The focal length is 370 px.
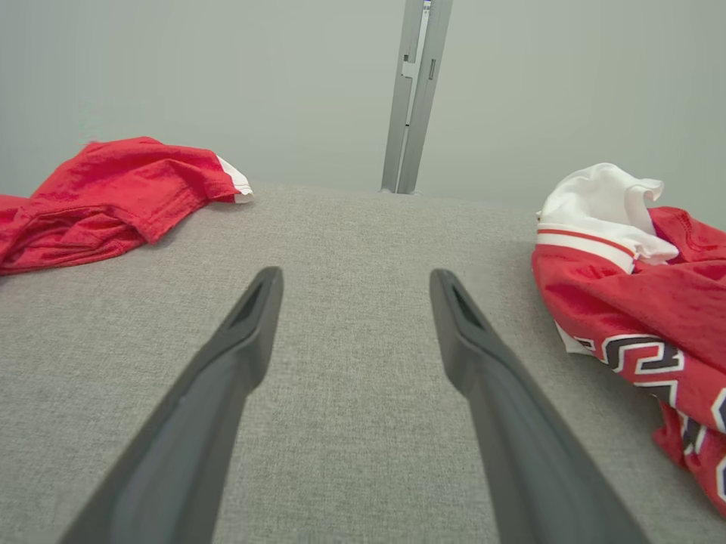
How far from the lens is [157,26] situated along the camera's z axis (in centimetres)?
60.4

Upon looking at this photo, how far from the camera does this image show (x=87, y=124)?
0.690 meters

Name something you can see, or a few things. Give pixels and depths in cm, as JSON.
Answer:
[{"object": "garment", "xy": [677, 303], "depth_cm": 19.7}, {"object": "shirt", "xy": [50, 219], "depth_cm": 27.5}]

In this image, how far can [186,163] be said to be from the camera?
0.353 metres

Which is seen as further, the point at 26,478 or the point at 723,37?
the point at 723,37

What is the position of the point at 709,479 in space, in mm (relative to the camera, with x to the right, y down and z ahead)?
(172, 103, 184)

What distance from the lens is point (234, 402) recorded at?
0.073 metres

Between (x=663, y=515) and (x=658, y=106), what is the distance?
0.833m

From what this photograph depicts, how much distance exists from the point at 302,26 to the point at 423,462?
0.694 m

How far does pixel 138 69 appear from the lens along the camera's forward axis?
641 millimetres

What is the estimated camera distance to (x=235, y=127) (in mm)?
715

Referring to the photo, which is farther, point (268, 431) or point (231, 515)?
point (268, 431)

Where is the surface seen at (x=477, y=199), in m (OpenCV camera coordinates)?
(0.255, -0.162, 0.832)

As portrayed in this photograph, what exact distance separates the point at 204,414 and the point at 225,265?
24.9 cm

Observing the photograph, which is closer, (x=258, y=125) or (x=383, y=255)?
(x=383, y=255)

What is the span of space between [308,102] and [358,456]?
667 mm

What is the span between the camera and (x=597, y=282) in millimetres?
221

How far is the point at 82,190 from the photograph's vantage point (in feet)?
0.971
